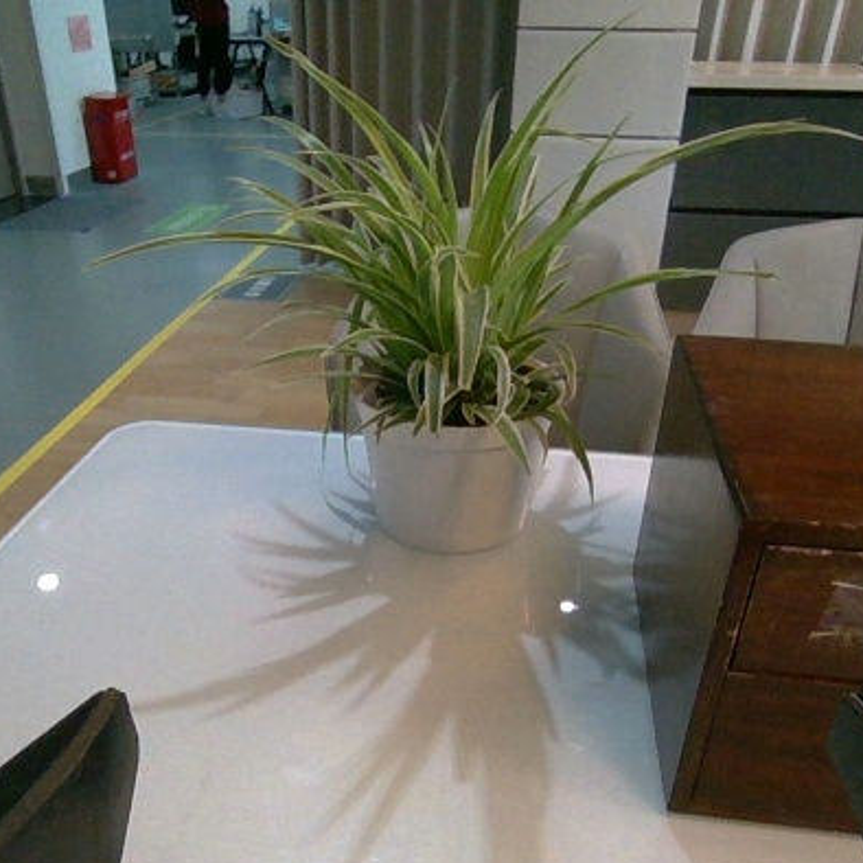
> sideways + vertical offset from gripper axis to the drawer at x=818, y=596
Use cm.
19.1 to the right; 16.4 down
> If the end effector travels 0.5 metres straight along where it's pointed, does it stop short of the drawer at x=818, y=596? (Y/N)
N
